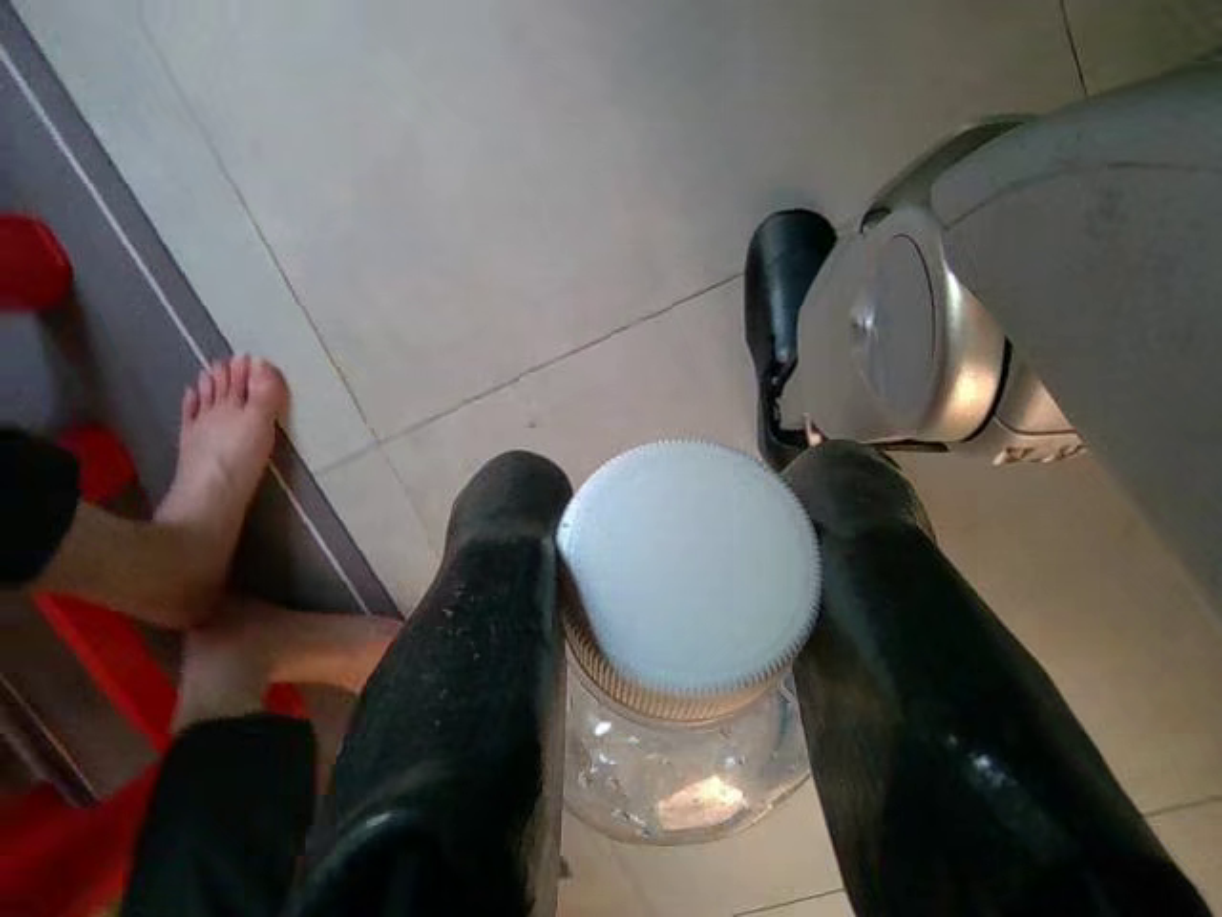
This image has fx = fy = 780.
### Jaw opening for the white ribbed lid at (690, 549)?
The span of the white ribbed lid at (690, 549) from edge to edge is 0.024 m.

